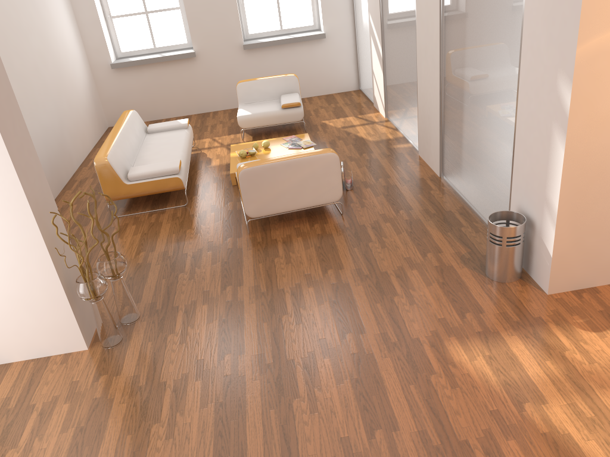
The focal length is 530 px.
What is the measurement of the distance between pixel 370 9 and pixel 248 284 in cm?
486

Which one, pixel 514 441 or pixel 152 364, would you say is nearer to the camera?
pixel 514 441

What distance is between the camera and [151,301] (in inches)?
160

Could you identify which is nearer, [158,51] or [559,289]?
[559,289]

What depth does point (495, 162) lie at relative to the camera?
4.11m

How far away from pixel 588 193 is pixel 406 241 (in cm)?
151

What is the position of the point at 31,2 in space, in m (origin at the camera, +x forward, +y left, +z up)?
(6.48, 3.35, 2.78)

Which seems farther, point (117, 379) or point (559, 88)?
point (117, 379)

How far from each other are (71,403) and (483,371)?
2457 millimetres

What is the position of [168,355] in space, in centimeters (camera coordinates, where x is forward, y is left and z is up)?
(349, 90, -84)

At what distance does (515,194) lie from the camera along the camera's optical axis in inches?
150

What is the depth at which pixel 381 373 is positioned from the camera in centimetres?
311

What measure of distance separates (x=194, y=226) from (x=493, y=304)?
2.88 metres

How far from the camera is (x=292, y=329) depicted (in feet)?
11.7

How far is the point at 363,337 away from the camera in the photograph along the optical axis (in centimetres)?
341

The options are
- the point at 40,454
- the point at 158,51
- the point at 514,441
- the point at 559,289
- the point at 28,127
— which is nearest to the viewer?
the point at 514,441

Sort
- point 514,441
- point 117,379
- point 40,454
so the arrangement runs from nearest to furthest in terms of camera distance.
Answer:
point 514,441, point 40,454, point 117,379

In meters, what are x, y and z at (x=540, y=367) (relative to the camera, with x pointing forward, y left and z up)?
(3.01, -1.34, -0.79)

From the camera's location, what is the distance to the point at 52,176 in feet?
20.5

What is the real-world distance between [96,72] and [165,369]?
656 cm

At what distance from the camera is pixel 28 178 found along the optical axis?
3162 millimetres

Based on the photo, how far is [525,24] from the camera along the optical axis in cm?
329

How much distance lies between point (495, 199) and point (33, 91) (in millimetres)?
5215
